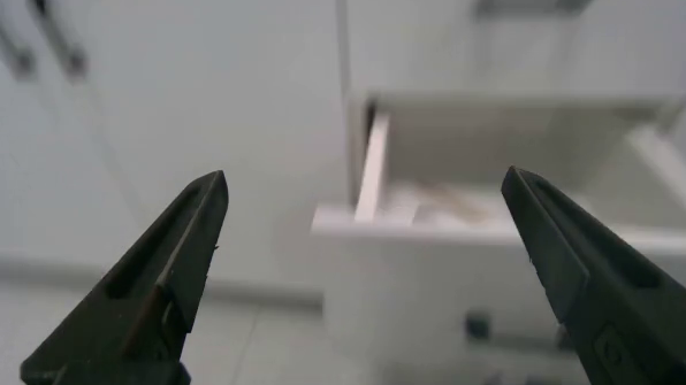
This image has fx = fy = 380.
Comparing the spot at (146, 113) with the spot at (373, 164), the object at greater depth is the spot at (146, 113).
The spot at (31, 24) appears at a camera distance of 0.441 m.
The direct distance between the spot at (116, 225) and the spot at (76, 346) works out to 0.688 m.
